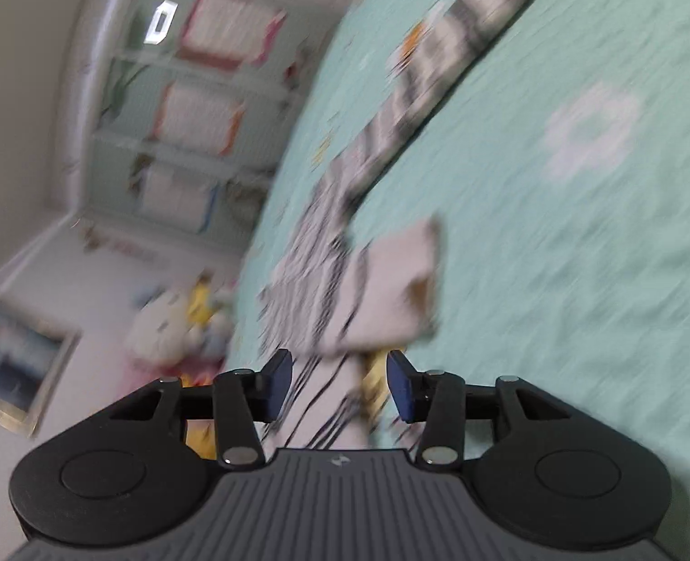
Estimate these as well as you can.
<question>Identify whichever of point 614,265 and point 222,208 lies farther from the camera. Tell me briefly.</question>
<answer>I think point 222,208.</answer>
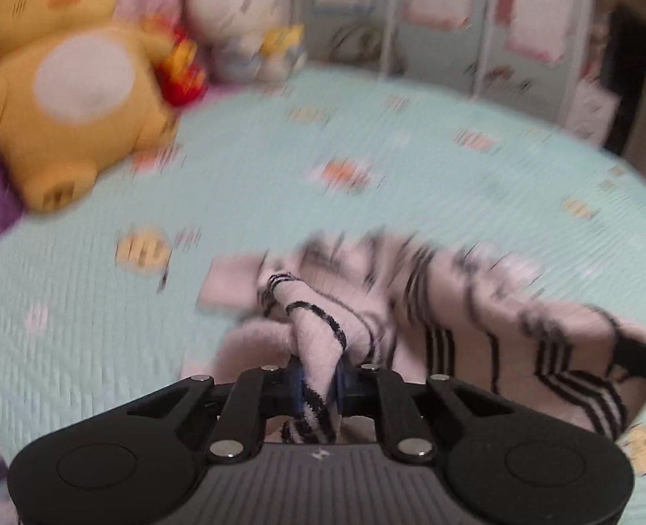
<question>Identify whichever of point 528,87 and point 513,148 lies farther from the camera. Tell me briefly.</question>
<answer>I think point 528,87.</answer>
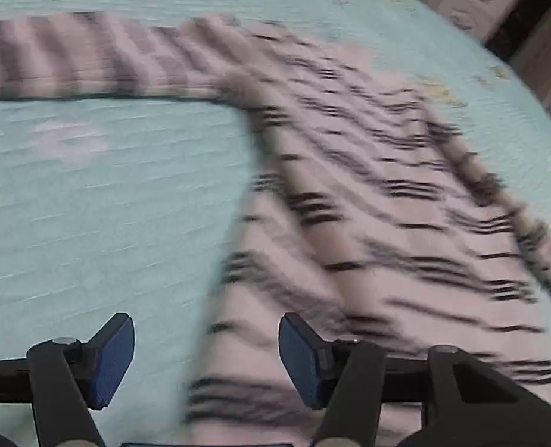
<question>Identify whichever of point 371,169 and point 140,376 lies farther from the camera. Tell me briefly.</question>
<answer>I think point 371,169.</answer>
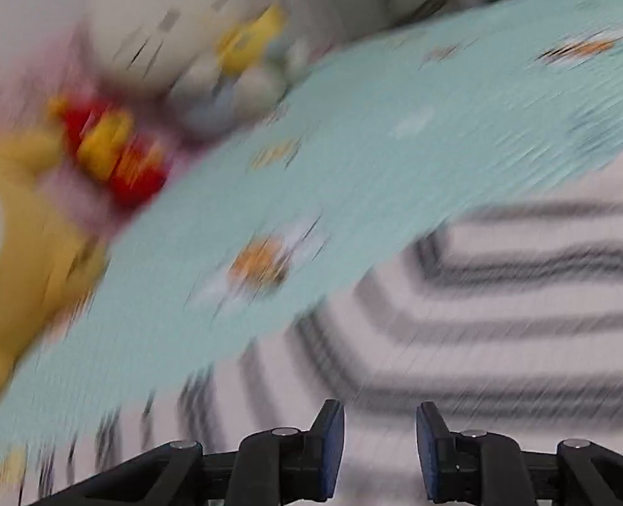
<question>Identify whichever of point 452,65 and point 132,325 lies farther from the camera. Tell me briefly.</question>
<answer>I think point 452,65.</answer>
